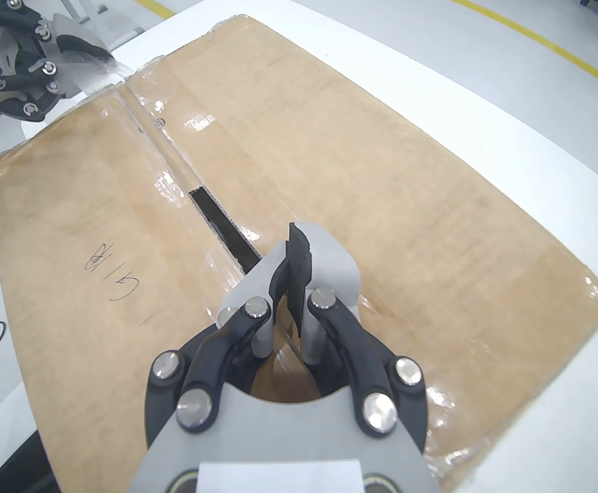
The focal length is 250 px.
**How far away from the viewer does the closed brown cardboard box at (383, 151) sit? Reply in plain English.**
Judging by eye, the closed brown cardboard box at (383, 151) is 5.6 inches from the camera.

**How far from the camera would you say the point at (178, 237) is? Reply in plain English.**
The point at (178, 237) sits 5.0 inches from the camera.

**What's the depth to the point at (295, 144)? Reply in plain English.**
The point at (295, 144) sits 5.8 inches from the camera.

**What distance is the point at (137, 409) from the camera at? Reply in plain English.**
Along the camera's viewing axis, the point at (137, 409) is 3.9 inches out.

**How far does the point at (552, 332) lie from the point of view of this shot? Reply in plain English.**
The point at (552, 332) appears at a camera distance of 4.2 inches.

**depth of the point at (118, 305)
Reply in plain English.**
From where the picture was taken, the point at (118, 305) is about 4.5 inches away.

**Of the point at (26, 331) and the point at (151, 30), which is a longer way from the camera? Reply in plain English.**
Between the point at (26, 331) and the point at (151, 30), the more distant from the lens is the point at (151, 30).

